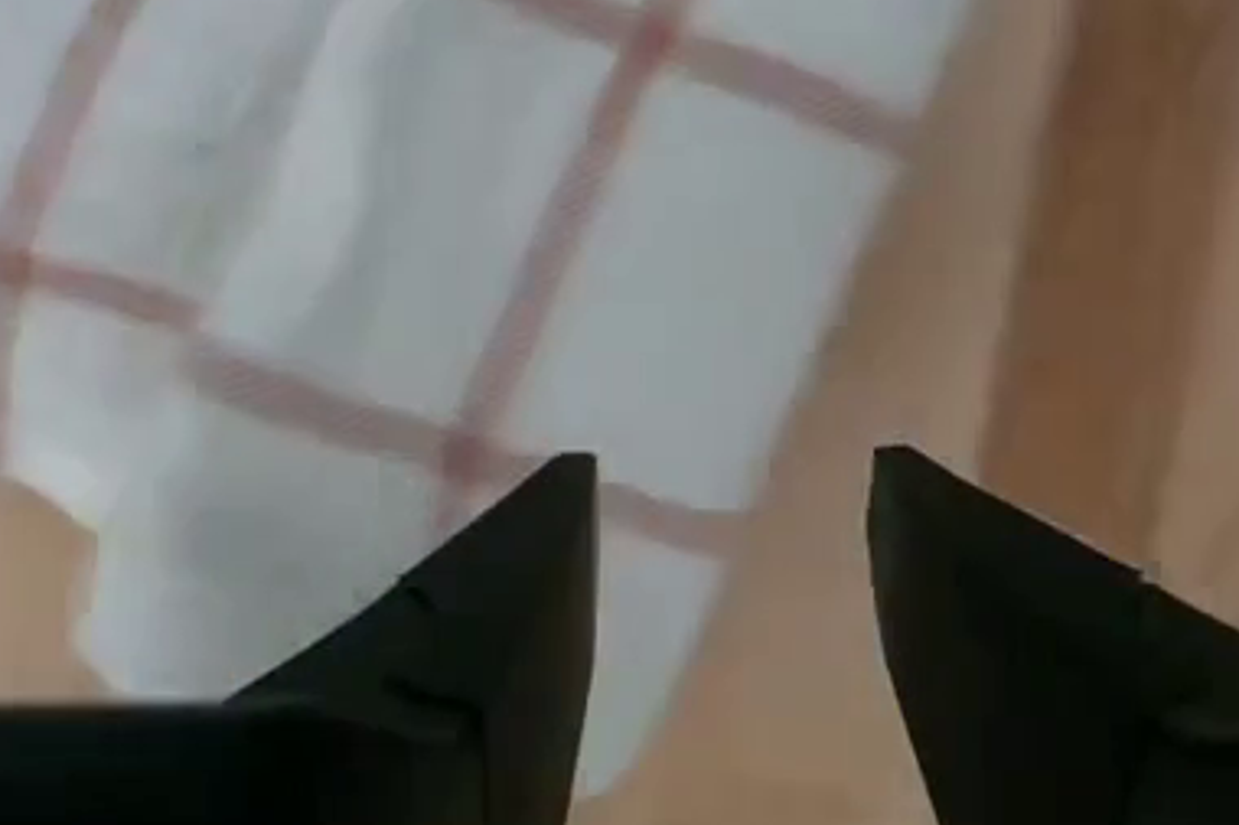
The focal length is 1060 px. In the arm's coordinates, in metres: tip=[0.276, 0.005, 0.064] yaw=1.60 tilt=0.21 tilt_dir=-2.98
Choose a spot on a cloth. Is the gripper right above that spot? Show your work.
Cloth: pixel (301, 83)
Where the gripper would land: (721, 379)
Error right in the picture ≈ -0.069 m
Error up in the picture ≈ 0.050 m
Picture right, in the arm's axes = (cos(yaw), sin(yaw)) = (cos(1.60), sin(1.60)) = (-0.029, 1.000)
Picture up, in the arm's axes = (-sin(yaw), cos(yaw)) = (-1.000, -0.029)
Move = error right · picture right + error up · picture up = -0.069 · (-0.029, 1.000) + 0.050 · (-1.000, -0.029) = (-0.048, -0.070) m
Target = tip + move = (0.276, 0.005) + (-0.048, -0.070) = (0.228, -0.065) m
Distance to move = √((-0.048)² + (-0.070)²) = 0.085 m
Lined up (within 0.02 m)? 0.085 ≥ 0.02, so no
